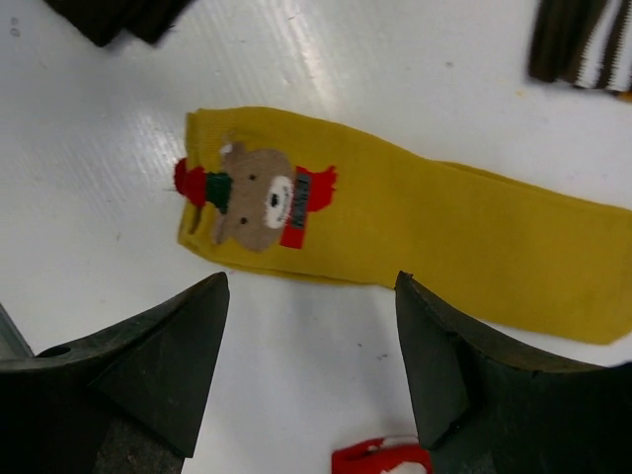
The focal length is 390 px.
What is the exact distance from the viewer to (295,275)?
0.720 feet

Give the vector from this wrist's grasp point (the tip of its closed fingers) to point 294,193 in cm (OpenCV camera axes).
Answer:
(-1.0, -4.1, 5.6)

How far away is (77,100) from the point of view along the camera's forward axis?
7.88 inches

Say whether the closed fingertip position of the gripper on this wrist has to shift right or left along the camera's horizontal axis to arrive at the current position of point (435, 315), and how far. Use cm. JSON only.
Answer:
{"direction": "right", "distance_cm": 3.4}

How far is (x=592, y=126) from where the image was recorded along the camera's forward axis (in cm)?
22.1

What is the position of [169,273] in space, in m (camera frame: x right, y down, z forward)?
(-0.087, 0.021, 0.218)

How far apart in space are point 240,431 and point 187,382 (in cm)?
15.3

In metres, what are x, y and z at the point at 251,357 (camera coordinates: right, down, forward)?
(-0.043, 0.073, 0.229)

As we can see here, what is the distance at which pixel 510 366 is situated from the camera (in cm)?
6.2

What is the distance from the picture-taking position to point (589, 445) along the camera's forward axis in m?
0.044

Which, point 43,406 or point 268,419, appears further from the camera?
point 268,419

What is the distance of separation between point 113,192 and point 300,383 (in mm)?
153

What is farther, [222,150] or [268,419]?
[268,419]

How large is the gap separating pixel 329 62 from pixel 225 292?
5.29 inches

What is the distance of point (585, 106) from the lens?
0.218 m

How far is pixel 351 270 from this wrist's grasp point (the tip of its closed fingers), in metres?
0.067

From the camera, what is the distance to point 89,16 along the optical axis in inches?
7.31

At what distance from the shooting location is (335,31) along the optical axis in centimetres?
20.3

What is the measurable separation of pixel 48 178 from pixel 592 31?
29.6 centimetres

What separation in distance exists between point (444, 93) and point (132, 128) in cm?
16.9

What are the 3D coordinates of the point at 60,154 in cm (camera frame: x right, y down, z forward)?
(-14.0, -4.3, 20.4)

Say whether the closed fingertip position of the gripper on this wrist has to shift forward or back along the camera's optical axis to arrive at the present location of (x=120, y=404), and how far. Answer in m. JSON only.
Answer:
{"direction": "back", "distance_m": 0.077}

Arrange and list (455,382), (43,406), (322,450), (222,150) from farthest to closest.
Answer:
(322,450) > (222,150) > (455,382) > (43,406)

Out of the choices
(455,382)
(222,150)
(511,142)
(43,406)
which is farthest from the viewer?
(511,142)

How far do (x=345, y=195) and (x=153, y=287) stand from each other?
12.0 centimetres

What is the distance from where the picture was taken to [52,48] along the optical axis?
19.6cm

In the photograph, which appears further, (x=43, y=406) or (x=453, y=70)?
(x=453, y=70)
